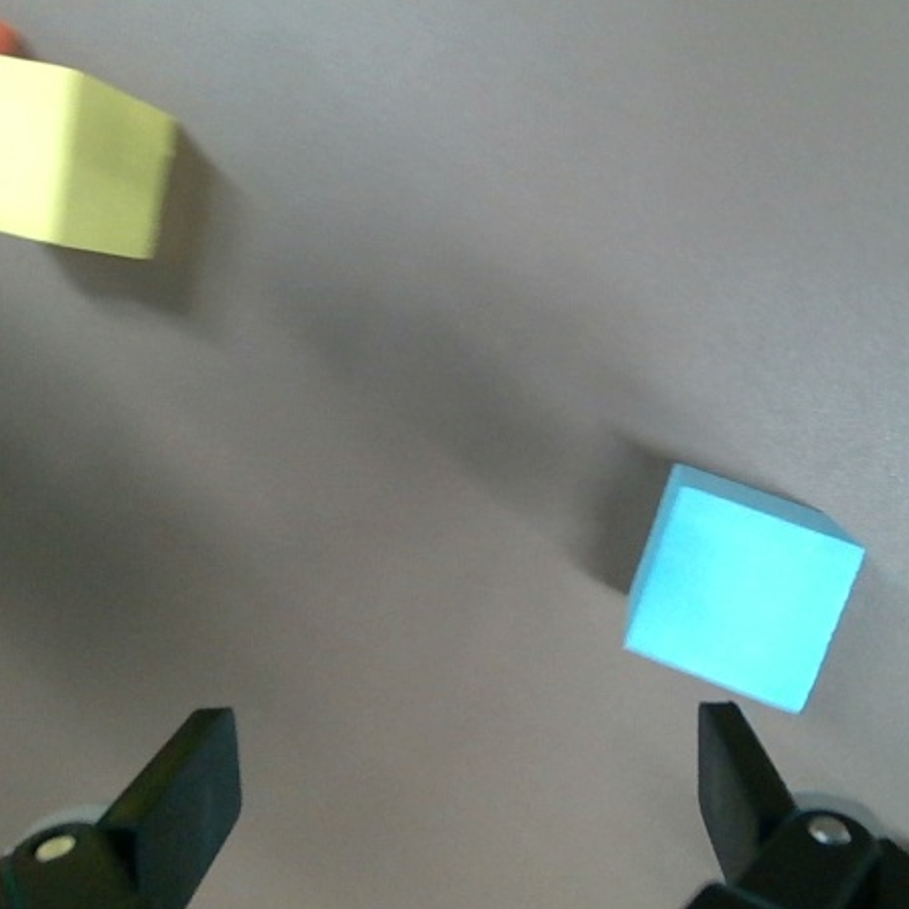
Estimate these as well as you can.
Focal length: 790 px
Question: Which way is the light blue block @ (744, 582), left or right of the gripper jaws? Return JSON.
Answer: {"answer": "right"}

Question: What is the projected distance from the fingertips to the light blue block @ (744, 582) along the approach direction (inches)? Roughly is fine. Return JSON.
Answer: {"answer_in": 3}

